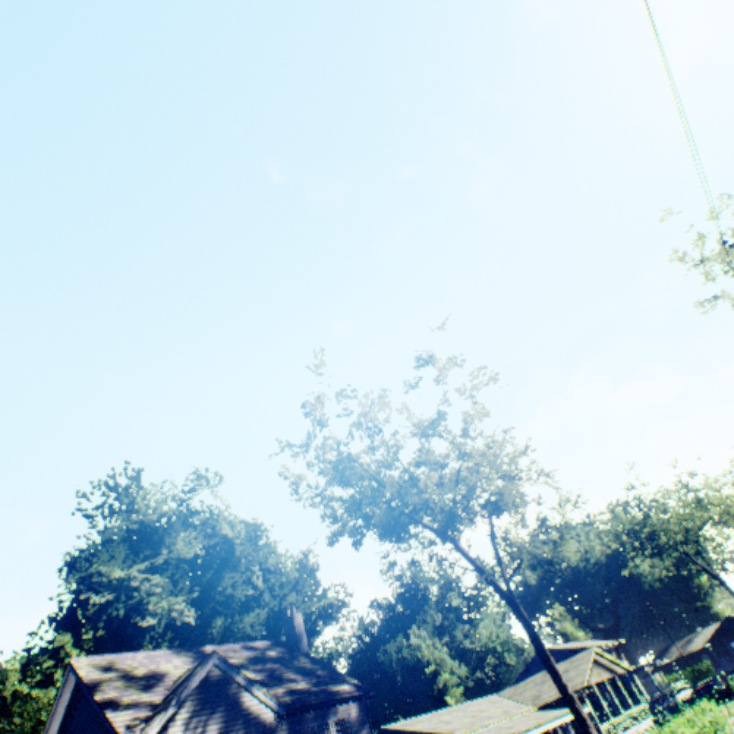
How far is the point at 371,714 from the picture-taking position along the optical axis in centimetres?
6271

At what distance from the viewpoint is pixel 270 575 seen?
173 ft

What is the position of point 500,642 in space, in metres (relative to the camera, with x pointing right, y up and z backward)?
(18.92, -39.94, -64.62)

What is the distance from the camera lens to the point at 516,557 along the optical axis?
2562 cm

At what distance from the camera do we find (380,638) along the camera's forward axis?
75171mm

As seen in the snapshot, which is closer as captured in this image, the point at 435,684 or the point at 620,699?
the point at 620,699

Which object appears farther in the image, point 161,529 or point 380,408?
point 161,529

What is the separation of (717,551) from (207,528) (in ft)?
204

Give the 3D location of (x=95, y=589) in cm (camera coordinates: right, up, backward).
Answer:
(-2281, -1921, -3832)

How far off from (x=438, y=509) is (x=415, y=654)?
47.3 meters

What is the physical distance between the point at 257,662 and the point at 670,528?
53.2 metres

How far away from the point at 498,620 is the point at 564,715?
37.6 m

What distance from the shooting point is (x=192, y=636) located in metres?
45.8

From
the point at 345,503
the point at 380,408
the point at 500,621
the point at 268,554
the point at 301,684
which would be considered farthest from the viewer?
the point at 500,621

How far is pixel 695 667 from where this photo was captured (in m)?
66.8

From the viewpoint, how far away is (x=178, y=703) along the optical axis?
15228mm

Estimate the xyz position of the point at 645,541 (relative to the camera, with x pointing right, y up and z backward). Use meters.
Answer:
(33.23, -21.52, -55.07)

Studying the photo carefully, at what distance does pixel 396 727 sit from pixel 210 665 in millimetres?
21445

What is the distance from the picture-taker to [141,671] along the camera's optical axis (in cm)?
1868

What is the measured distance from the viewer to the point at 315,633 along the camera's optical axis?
188 ft

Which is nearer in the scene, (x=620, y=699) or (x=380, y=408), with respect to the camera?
(x=380, y=408)

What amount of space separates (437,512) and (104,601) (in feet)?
99.6

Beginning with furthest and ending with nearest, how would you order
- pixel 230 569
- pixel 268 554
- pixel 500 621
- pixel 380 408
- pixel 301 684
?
pixel 500 621 → pixel 268 554 → pixel 230 569 → pixel 380 408 → pixel 301 684
